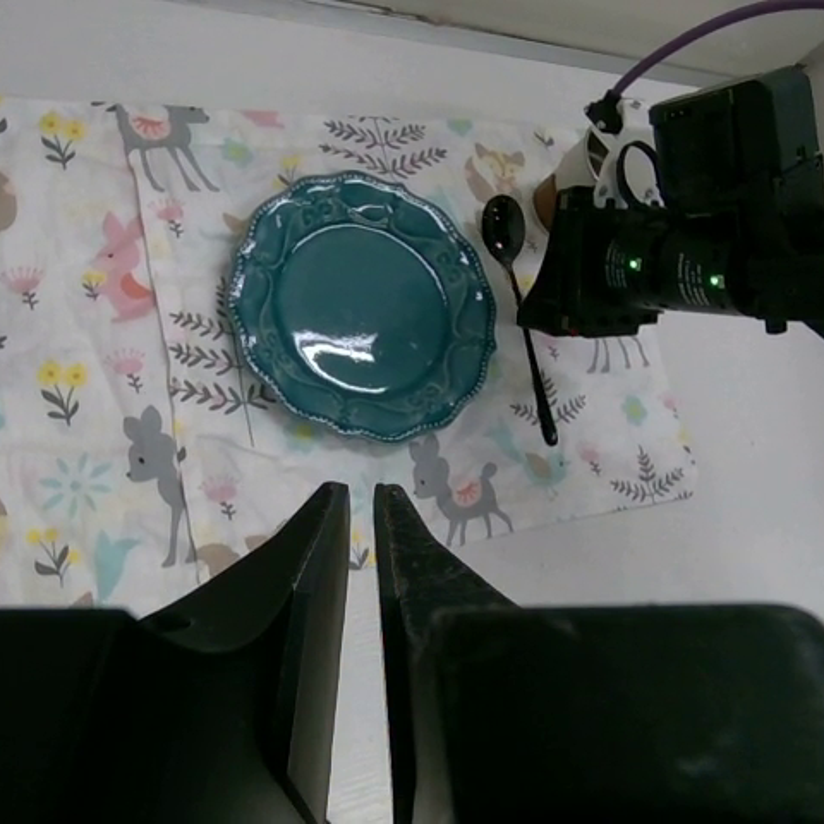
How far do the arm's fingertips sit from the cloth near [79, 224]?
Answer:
Approximately 0.373 m
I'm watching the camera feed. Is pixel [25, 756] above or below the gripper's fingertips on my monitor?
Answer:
Below
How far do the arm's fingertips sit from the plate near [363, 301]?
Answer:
Approximately 0.362 m
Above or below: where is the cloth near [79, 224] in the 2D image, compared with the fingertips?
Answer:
Above
